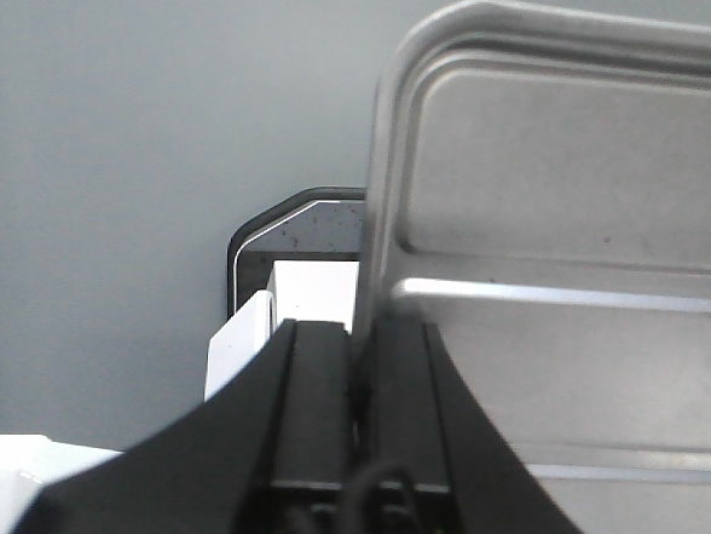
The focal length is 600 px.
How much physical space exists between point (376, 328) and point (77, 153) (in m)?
0.923

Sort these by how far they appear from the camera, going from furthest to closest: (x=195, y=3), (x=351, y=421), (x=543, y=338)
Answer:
(x=195, y=3)
(x=543, y=338)
(x=351, y=421)

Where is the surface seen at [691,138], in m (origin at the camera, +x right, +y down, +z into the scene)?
(0.061, -0.023, 0.110)

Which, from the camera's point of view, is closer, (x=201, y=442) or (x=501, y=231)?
(x=201, y=442)

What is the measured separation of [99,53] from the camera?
0.990 metres

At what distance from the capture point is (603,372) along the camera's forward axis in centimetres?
13.1

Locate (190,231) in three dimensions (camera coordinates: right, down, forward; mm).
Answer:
(-266, -56, 960)

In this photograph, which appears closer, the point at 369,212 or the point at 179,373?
the point at 369,212

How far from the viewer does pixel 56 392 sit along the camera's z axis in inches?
40.80

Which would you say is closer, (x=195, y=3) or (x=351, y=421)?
(x=351, y=421)

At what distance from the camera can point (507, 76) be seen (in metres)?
0.105

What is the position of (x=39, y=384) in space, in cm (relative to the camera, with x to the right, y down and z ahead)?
(-53.7, 19.8, 102.9)

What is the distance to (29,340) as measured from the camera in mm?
992

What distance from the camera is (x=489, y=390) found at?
0.131 meters

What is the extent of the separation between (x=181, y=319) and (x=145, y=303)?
0.093 meters

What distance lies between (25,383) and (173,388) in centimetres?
25.2

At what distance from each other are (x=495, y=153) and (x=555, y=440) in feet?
0.231

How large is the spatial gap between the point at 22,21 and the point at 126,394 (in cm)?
69.2

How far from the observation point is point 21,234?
0.942 m

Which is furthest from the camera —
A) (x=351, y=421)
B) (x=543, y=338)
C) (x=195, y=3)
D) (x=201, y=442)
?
(x=195, y=3)

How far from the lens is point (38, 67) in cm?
117.5

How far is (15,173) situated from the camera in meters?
0.948

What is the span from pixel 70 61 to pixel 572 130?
3.939 ft
